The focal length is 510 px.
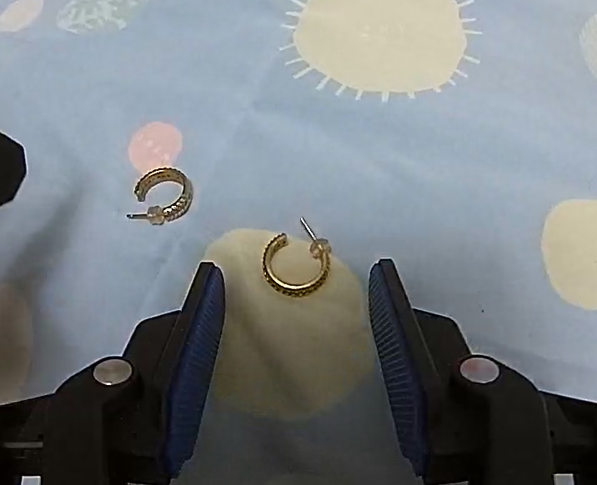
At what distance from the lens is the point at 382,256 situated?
134 millimetres

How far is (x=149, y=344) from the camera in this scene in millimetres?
93

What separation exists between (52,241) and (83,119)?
1.86 inches

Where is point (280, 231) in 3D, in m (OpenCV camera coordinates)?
(-0.005, -0.003, 0.141)

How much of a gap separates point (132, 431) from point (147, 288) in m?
0.070

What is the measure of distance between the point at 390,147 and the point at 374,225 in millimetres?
25

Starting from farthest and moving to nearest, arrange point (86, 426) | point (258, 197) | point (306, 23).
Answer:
point (306, 23) > point (258, 197) > point (86, 426)

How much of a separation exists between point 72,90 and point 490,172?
151 mm

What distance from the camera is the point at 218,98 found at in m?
0.163

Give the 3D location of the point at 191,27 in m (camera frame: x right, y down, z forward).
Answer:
(-0.041, -0.080, 0.178)

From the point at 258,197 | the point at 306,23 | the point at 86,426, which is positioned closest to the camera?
the point at 86,426

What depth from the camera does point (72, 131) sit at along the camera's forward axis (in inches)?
6.60

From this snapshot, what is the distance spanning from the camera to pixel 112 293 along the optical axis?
14.1cm

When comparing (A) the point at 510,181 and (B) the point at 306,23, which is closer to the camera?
(A) the point at 510,181

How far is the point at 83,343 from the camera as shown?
0.136 metres

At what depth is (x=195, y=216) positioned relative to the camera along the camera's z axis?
147 millimetres

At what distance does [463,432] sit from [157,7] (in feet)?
0.613

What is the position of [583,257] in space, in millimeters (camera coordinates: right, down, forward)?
(77, 7, 125)

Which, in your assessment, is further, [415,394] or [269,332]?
[269,332]

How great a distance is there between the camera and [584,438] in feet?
0.230

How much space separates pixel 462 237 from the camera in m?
0.133

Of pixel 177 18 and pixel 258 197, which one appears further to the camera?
pixel 177 18

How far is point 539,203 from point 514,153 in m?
0.017
